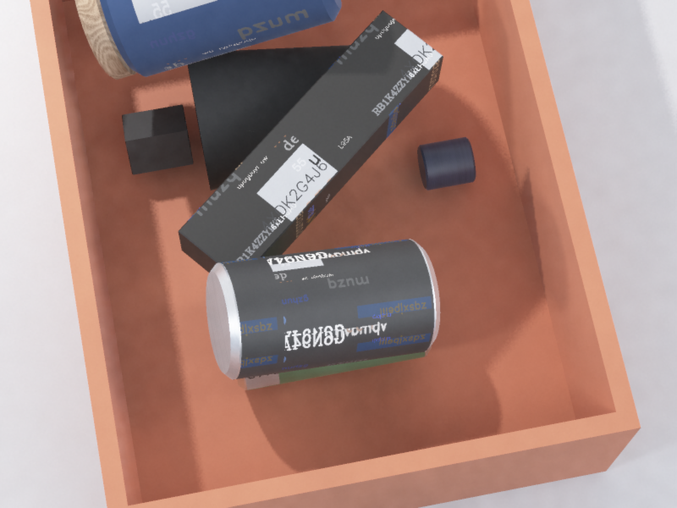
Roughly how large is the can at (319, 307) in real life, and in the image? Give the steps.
True size ≈ 13.1 cm
Opposite edges: (208, 323), (437, 291)
Size in the image = sqrt((437 - 208)^2 + (323 - 291)^2) = 231 px
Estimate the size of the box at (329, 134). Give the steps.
True size ≈ 19.2 cm
Opposite edges: (205, 269), (419, 38)
Size in the image = sqrt((419 - 205)^2 + (269 - 38)^2) = 315 px
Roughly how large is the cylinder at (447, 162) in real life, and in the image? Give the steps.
True size ≈ 3.6 cm
Opposite edges: (419, 168), (474, 158)
Size in the image = sqrt((474 - 419)^2 + (168 - 158)^2) = 56 px
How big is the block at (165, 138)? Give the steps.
True size ≈ 4.0 cm
Opposite edges: (126, 145), (188, 134)
Size in the image = sqrt((188 - 126)^2 + (145 - 134)^2) = 63 px
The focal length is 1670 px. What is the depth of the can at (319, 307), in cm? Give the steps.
Distance = focal length * true size / size in the image = 1670 * 13.1 / 231 = 94.7 cm
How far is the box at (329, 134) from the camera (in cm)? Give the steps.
Distance = focal length * true size / size in the image = 1670 * 19.2 / 315 = 101.8 cm
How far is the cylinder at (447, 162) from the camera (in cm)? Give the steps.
Distance = focal length * true size / size in the image = 1670 * 3.6 / 56 = 107.4 cm
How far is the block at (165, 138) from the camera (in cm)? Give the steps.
Distance = focal length * true size / size in the image = 1670 * 4.0 / 63 = 106.0 cm
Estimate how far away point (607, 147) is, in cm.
112.0
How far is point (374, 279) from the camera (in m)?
0.929
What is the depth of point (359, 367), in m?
1.032
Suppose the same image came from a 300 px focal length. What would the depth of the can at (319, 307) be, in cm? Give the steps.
Distance = focal length * true size / size in the image = 300 * 13.1 / 231 = 17.0 cm
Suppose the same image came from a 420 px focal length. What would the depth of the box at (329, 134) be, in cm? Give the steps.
Distance = focal length * true size / size in the image = 420 * 19.2 / 315 = 25.6 cm
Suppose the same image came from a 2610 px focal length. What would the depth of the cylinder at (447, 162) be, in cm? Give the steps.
Distance = focal length * true size / size in the image = 2610 * 3.6 / 56 = 167.8 cm
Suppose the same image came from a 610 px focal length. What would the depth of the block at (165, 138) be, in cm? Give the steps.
Distance = focal length * true size / size in the image = 610 * 4.0 / 63 = 38.7 cm
